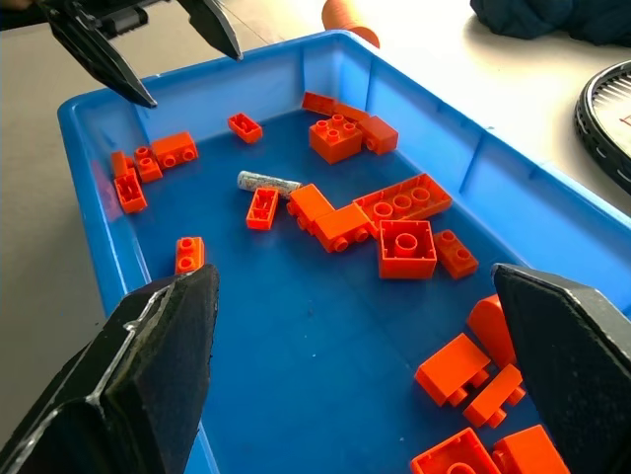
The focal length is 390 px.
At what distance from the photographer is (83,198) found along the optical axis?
0.213 meters

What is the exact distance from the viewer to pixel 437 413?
7.18 inches

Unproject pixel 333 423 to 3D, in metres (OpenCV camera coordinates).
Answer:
(0.011, 0.087, 0.181)

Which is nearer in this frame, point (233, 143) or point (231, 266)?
point (231, 266)

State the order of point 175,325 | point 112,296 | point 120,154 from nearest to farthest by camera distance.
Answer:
1. point 175,325
2. point 112,296
3. point 120,154

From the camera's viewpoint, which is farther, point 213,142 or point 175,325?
point 213,142

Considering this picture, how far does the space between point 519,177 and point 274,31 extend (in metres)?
0.370

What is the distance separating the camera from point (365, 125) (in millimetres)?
308

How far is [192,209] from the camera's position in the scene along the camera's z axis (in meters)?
0.276

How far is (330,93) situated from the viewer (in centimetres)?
35.7

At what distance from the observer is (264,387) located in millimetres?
194

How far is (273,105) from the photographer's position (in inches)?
13.40

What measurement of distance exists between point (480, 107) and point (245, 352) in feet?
0.960

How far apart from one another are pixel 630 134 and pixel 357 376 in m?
0.298

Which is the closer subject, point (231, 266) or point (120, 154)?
point (231, 266)

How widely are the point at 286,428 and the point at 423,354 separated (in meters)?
0.078

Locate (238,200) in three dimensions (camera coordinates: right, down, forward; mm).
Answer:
(-52, -26, 281)

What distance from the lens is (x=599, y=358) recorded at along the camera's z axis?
62 mm

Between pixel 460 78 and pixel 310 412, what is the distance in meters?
0.346

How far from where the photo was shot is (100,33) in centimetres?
24.5

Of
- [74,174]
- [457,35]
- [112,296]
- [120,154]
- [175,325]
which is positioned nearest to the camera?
[175,325]

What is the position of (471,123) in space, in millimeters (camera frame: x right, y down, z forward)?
(100, -71, 241)

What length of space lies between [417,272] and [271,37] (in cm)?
36.8
